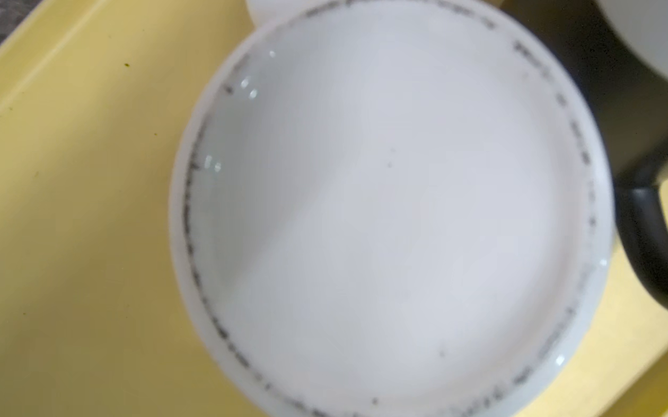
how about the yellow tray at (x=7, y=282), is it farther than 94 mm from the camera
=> Yes.
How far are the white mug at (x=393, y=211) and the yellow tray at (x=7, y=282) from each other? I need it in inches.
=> That's roughly 7.4 in.
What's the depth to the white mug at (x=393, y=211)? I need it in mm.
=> About 63 mm from the camera.
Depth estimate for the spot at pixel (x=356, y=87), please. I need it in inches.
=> It's 2.5 in away.
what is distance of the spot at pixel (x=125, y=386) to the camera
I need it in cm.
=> I'd say 15.7 cm.
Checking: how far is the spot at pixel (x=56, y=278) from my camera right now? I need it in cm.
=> Maybe 16.7 cm.
